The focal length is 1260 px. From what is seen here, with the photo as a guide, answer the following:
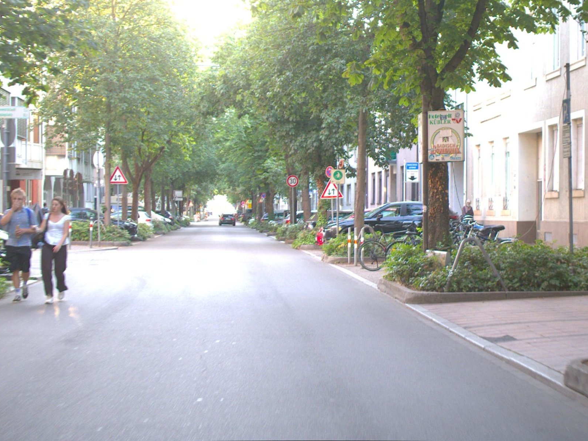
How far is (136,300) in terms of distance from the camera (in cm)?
2048

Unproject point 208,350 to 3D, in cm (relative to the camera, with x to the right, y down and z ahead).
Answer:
(-92, 139, 1356)

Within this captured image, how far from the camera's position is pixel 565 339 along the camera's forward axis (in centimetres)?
1436

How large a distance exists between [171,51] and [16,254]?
30.8m

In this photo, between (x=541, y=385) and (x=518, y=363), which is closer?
(x=541, y=385)

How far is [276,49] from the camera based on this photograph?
34.1 metres

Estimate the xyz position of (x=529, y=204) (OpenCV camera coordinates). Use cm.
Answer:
(763, -51, 4073)

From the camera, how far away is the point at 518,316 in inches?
678

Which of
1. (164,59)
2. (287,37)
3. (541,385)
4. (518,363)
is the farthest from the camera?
(164,59)

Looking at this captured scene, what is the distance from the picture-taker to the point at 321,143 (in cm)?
4583

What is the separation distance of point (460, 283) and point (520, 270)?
100 centimetres

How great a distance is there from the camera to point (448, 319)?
17.4 m

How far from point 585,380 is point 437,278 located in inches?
415

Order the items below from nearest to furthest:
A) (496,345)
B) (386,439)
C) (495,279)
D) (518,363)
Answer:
1. (386,439)
2. (518,363)
3. (496,345)
4. (495,279)

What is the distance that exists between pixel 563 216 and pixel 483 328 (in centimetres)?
2113

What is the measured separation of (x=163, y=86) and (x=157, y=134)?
9608 millimetres

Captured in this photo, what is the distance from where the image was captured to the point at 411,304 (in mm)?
20383

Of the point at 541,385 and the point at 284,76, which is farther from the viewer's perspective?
the point at 284,76

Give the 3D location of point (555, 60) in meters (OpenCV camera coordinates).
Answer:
(7.79, -4.72, 37.34)

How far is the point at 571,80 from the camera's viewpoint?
35515mm

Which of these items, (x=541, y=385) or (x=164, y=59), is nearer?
(x=541, y=385)

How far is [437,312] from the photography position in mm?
18660

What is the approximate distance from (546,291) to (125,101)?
101ft
